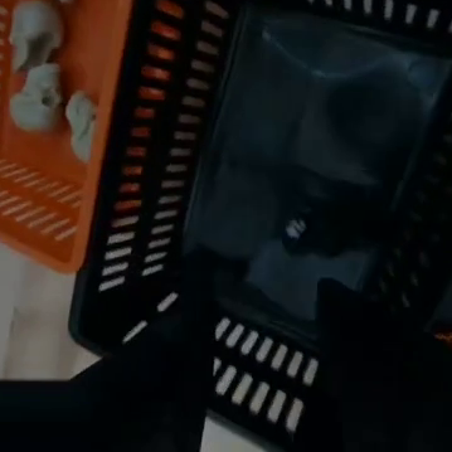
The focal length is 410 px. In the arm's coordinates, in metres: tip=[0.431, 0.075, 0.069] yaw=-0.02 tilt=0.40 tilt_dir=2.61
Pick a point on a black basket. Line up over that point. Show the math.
Black basket: at (324, 175)
Where the gripper would land: (306, 247)
Offset right in the picture ≈ 0.006 m
Offset up in the picture ≈ 0.030 m
Picture right, in the arm's axes = (cos(yaw), sin(yaw)) = (cos(-0.02), sin(-0.02)) = (1.000, -0.020)
Picture up, in the arm's axes = (-sin(yaw), cos(yaw)) = (0.020, 1.000)
Move = offset right · picture right + offset up · picture up = 0.006 · (1.000, -0.020) + 0.030 · (0.020, 1.000) = (0.007, 0.030) m
Goal = tip + move = (0.431, 0.075) + (0.007, 0.030) = (0.438, 0.105) m
Length of the move = √(0.007² + 0.030²) = 0.031 m
Lined up before the move (within 0.02 m)? 0.031 ≥ 0.02, so no
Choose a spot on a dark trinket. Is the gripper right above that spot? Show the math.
Dark trinket: at (304, 219)
Where the gripper would land: (306, 247)
Offset right in the picture ≈ -0.001 m
Offset up in the picture ≈ 0.012 m
Picture right, in the arm's axes = (cos(yaw), sin(yaw)) = (cos(-0.02), sin(-0.02)) = (1.000, -0.020)
Picture up, in the arm's axes = (-sin(yaw), cos(yaw)) = (0.020, 1.000)
Move = offset right · picture right + offset up · picture up = -0.001 · (1.000, -0.020) + 0.012 · (0.020, 1.000) = (-0.001, 0.012) m
Goal = tip + move = (0.431, 0.075) + (-0.001, 0.012) = (0.430, 0.087) m
Length of the move = √((-0.001)² + 0.012²) = 0.012 m
Lined up (within 0.02 m)? 0.012 < 0.02, so yes
